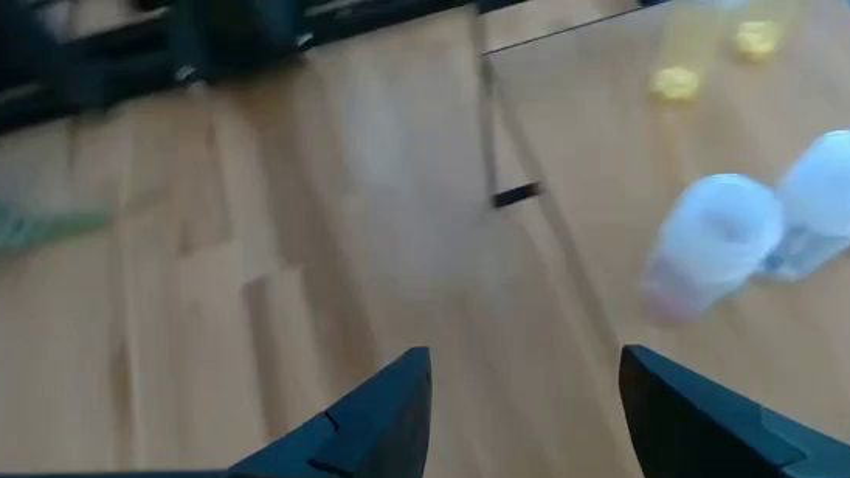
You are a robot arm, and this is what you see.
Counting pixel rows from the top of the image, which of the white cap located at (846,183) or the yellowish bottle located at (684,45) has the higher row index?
The white cap

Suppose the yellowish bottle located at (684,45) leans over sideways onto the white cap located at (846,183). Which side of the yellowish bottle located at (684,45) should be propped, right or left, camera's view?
Right

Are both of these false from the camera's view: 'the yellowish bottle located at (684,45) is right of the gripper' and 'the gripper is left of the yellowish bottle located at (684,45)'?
No

